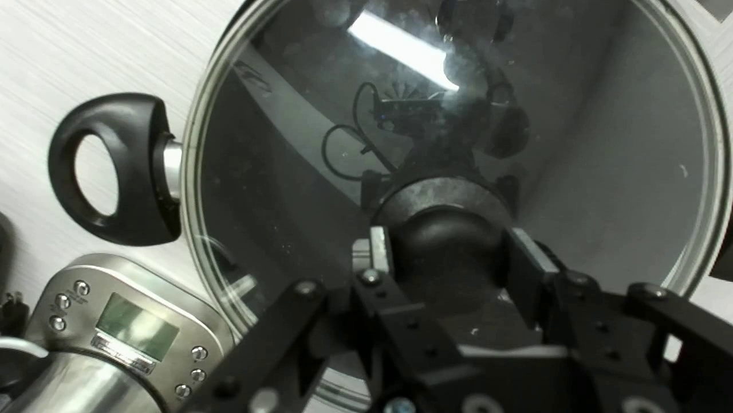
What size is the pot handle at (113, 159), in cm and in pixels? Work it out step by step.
True span ≈ 7.8 cm
Edge pixels: (113, 94), (115, 243)
Apparent span = √((115 − 113)² + (243 − 94)²) = 149 px
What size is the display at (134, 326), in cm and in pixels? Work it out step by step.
True span ≈ 6.1 cm
Edge pixels: (104, 309), (169, 346)
Apparent span = √((169 − 104)² + (346 − 309)²) = 75 px
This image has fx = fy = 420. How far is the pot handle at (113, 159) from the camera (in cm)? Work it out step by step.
Distance = focal length × true span / apparent span = 420 × 7.8 / 149 = 22.0 cm
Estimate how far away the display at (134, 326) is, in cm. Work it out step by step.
Distance = focal length × true span / apparent span = 420 × 6.1 / 75 = 34.2 cm
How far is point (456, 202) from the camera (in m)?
0.164
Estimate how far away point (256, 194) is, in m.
0.210
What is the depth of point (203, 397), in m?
0.081
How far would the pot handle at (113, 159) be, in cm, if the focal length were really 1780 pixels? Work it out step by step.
Distance = focal length × true span / apparent span = 1780 × 7.8 / 149 = 93.2 cm
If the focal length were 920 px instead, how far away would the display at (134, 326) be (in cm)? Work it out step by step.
Distance = focal length × true span / apparent span = 920 × 6.1 / 75 = 74.8 cm
